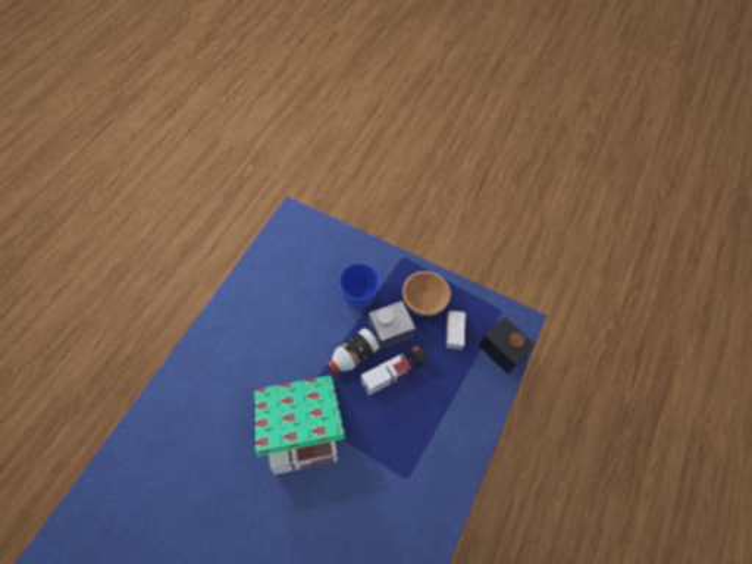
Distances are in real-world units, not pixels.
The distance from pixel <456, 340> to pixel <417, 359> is 9.9 cm.
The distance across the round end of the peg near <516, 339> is 3.1 cm.
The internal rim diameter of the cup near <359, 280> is 8.2 cm.
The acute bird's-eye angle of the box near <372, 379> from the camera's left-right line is 29°.
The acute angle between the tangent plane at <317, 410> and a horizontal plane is 35°.
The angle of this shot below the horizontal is 62°.
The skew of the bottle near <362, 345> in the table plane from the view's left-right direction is 40°.
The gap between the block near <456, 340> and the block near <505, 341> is 3.5 cm.
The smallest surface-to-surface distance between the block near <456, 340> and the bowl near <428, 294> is 1.4 cm.
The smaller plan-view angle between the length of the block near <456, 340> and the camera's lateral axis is 84°.
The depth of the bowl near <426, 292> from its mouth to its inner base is 4.4 cm.
